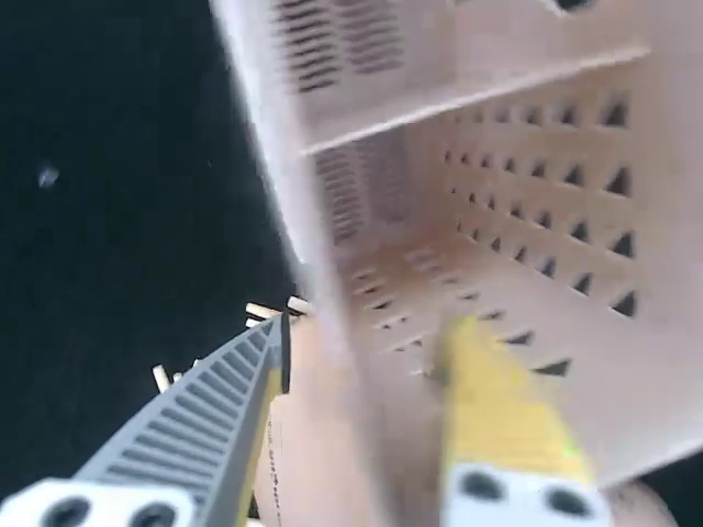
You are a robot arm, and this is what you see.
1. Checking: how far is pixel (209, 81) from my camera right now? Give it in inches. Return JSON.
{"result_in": 8.6}
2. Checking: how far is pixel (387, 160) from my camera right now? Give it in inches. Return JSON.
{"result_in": 9.2}
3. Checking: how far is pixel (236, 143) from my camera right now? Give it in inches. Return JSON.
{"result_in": 8.8}
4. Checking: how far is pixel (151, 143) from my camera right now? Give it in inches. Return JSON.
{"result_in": 8.6}
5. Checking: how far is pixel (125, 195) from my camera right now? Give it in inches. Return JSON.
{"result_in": 8.6}
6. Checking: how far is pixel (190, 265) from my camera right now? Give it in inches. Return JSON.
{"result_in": 9.0}
